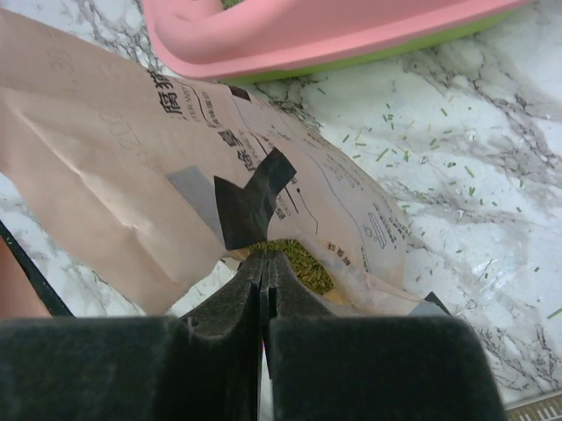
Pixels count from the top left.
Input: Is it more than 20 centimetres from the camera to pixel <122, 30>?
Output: yes
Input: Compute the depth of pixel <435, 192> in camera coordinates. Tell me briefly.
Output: The depth at pixel <435, 192> is 32 centimetres.
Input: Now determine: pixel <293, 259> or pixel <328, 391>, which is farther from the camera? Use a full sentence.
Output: In this photo, of pixel <293, 259> and pixel <328, 391>, the more distant one is pixel <293, 259>.
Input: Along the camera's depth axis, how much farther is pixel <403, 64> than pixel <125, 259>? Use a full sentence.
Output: Taking pixel <125, 259> as the reference, pixel <403, 64> is farther away by 24 centimetres.
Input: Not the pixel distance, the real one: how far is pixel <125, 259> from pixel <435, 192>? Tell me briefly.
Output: Between pixel <125, 259> and pixel <435, 192>, the distance is 29 centimetres.
